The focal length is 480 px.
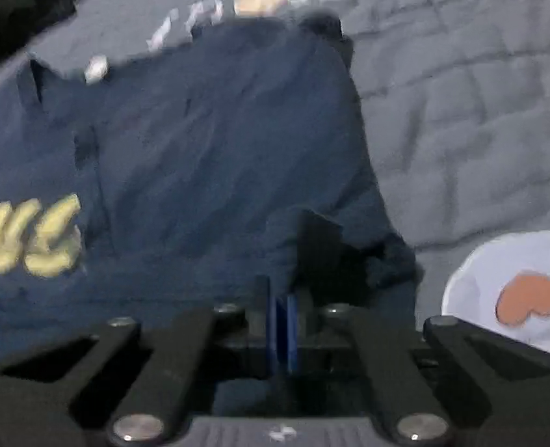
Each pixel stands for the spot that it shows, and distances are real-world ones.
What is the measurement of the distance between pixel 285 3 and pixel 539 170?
0.309m

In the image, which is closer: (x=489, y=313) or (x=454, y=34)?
(x=489, y=313)

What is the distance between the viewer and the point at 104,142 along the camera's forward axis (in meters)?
0.318

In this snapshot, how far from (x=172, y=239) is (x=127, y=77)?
217 millimetres

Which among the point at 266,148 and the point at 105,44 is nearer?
the point at 266,148

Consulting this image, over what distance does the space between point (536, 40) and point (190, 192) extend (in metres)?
0.246

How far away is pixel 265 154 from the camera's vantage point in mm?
253

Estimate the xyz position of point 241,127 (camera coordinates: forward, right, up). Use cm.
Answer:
(27.8, -2.0, 5.6)

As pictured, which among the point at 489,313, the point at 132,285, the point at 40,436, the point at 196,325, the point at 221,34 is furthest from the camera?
the point at 221,34

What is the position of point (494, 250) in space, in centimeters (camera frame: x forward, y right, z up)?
(18.6, 9.0, -1.3)

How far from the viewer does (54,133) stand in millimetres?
358

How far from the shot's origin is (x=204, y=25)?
0.405 metres

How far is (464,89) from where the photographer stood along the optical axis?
0.871ft

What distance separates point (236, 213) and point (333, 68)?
4.65 inches

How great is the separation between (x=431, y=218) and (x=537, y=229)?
0.049 m

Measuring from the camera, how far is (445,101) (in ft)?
0.864

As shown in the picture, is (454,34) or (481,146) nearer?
(481,146)

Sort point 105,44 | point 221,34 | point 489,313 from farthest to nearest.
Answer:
point 105,44
point 221,34
point 489,313

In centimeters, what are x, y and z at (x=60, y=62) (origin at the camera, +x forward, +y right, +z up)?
(49.8, -24.8, 17.9)

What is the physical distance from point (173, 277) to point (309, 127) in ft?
0.371

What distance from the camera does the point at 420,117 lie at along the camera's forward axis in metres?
0.260

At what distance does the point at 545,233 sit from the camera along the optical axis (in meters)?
0.181

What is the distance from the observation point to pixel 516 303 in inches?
6.49
